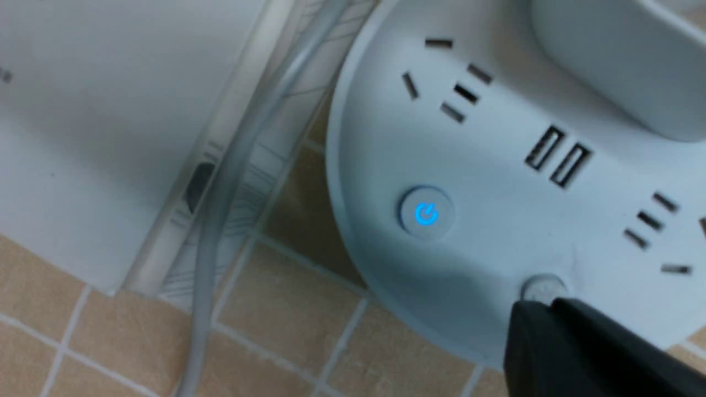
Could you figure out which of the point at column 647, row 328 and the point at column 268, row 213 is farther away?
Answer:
the point at column 268, row 213
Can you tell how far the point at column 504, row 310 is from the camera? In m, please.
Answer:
0.15 m
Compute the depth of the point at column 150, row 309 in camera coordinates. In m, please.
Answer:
0.19 m
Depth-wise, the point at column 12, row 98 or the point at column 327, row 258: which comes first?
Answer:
the point at column 12, row 98
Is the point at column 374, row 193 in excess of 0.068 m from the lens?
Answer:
yes
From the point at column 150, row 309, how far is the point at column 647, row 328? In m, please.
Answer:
0.17 m
